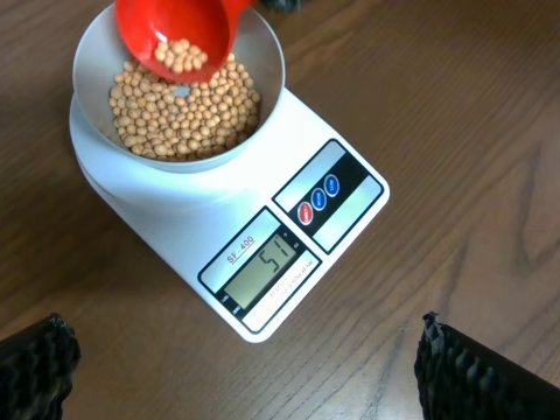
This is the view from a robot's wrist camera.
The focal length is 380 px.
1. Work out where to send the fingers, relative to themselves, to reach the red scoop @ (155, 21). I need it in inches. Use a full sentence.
My fingers reach the red scoop @ (155, 21) once I move 2.1 in left, 2.9 in up and 6.6 in forward.
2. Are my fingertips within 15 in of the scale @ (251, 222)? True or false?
True
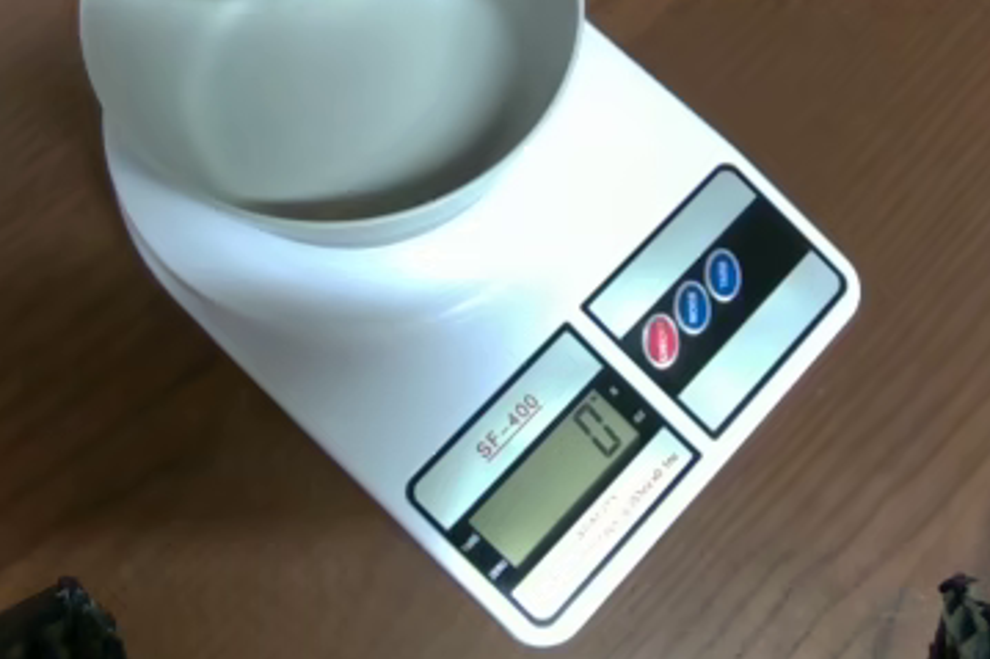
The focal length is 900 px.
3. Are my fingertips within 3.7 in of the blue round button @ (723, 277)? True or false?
False
